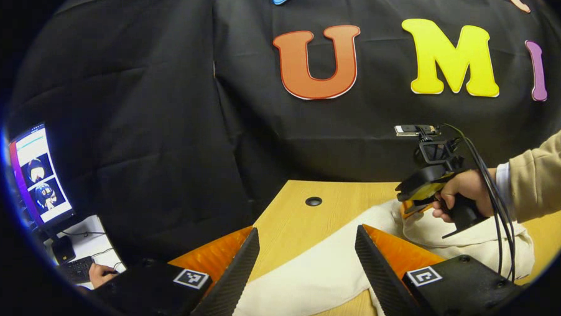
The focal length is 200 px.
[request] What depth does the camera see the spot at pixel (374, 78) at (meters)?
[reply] It's about 0.513 meters away.
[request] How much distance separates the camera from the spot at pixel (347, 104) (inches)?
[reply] It's roughly 23.1 inches from the lens.
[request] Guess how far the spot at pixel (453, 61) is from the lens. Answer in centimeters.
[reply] Approximately 35.7 centimeters.
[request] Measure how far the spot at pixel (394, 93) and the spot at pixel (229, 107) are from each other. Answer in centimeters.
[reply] About 60.7 centimeters.
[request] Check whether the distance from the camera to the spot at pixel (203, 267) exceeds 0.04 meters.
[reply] yes
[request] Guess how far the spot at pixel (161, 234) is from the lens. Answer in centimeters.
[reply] Somewhere near 69.1 centimeters.
